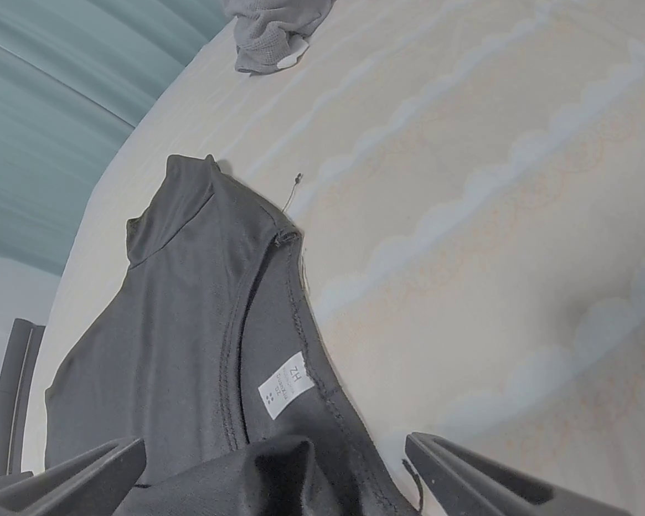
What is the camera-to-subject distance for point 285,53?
0.985 ft

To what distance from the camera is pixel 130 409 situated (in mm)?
188

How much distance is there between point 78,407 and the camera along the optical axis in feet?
0.859

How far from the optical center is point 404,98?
0.589 feet

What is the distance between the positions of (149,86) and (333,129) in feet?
5.018

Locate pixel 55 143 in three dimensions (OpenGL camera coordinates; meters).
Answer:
(-1.478, 0.730, -1.167)

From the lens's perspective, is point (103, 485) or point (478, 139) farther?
point (478, 139)

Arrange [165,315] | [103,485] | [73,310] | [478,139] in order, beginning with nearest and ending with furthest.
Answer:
[103,485] → [478,139] → [165,315] → [73,310]

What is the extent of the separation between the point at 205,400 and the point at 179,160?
0.305 m

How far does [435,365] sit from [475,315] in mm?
25

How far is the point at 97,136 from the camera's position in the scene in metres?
1.256

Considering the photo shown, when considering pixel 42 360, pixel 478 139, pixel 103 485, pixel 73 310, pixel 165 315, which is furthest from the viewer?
pixel 42 360

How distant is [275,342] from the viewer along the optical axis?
0.147 metres

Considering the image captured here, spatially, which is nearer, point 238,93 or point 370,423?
point 370,423

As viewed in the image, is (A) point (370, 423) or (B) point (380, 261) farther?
(B) point (380, 261)

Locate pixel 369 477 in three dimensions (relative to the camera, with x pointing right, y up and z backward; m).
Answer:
(0.022, -0.083, -0.092)

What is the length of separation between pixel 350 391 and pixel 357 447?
0.025 metres

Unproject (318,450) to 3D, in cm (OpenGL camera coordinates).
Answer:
(0.1, -8.0, -10.5)

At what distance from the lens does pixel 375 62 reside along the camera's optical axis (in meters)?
0.216

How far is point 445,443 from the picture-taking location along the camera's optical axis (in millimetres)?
75

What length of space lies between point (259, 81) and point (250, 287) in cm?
29.7

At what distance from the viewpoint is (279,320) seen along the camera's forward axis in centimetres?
15.3

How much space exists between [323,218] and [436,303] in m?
0.083
